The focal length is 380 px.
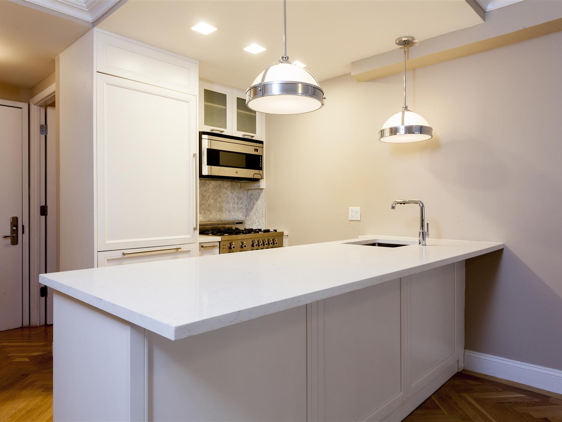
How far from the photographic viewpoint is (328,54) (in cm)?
296

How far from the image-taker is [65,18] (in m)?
2.45

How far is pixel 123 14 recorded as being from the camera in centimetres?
237

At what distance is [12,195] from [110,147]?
5.85ft

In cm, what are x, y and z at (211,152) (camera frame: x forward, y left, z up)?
(344, 63, 53)

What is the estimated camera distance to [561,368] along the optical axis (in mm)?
2298

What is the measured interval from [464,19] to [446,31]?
0.17m

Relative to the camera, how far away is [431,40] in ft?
8.80

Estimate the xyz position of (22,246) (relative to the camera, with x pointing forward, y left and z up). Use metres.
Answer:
(3.76, 2.55, -0.34)

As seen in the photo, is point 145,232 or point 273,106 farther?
point 145,232

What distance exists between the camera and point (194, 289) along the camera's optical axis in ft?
3.87

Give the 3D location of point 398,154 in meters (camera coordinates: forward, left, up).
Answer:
(3.05, -0.96, 0.46)

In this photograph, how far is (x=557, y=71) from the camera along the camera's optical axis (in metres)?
2.30

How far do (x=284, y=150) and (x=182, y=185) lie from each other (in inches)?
49.6

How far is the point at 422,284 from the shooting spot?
2.13m

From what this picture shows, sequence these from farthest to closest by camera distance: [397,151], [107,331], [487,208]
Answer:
1. [397,151]
2. [487,208]
3. [107,331]

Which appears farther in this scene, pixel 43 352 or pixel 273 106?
pixel 43 352

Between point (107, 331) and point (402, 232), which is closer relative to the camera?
point (107, 331)

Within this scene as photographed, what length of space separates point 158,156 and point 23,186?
5.96 ft

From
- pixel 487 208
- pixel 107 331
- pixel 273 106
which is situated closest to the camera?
pixel 107 331

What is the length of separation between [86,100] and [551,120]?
3077 millimetres

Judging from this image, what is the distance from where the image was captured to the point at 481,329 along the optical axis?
2.64m

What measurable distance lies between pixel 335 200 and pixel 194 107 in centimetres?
148
